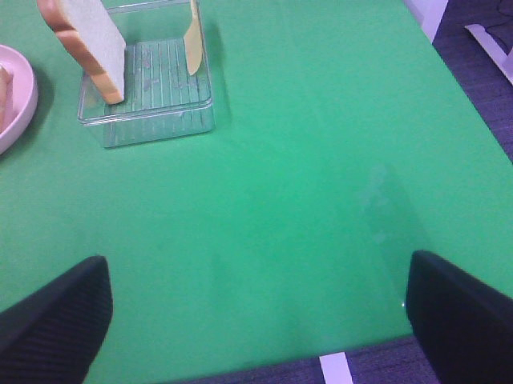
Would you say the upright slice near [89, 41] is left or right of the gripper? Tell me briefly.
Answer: For the upright slice near [89, 41], it's left.
